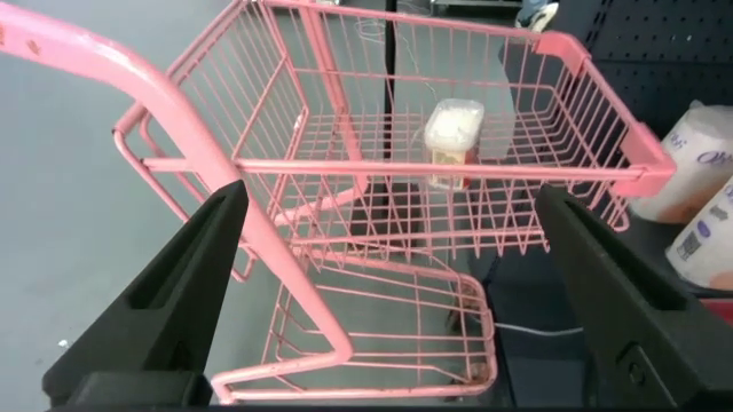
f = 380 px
the spot at pixel (418, 102) to the tub at pixel (454, 140) dist = 130.8 cm
the spot at pixel (420, 286) / the spot at pixel (661, 18) distance = 68.5 cm
range the spot at pixel (63, 164) to the spot at pixel (488, 275) = 150.8 cm
the tub at pixel (454, 140) distance from lens = 43.2 cm
